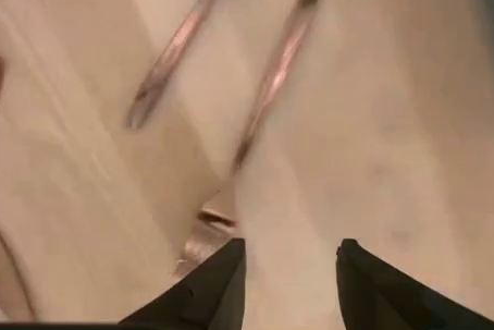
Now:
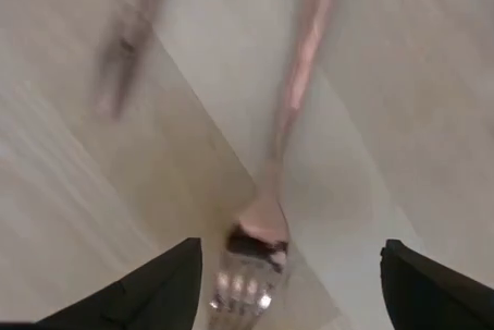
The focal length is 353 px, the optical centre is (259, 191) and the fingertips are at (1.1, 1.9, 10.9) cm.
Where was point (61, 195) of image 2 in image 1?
[98, 177]
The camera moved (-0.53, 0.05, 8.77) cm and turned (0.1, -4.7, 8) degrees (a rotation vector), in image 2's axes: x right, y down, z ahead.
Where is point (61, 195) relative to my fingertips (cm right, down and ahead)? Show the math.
In image 1: (98, 177)
Lens distortion: small
Corrected for the turn = (98, 177) rotated by (-0.1, 4.7, -8) degrees = (131, 198)
Disparity in x = 131 - 61 = 70 px
Pixels from centre = 131 - 259 = -128 px
Depth = (focal length * move right - pixels from centre * move ahead) / disparity = (353 * (-0.53) - (-128) * 8.77) / 70 = (-187.09 - (-1122.56)) / 70 = 935.47 / 70 = 13.4 cm
Right of the camera = (x - centre x) * depth / focal length = (61 - 259) * 13.4 / 353 = -7.5 cm
Down from the camera = (y - centre y) * depth / focal length = (195 - 191) * 13.4 / 353 = 0.2 cm
Offset = (right, down, depth) - fingertips = (-7.5, 0.2, 13.4) - (1.1, 1.9, 10.9) = (-8.6, -1.7, 2.5) cm
Would the fingertips close on that exact spot? no
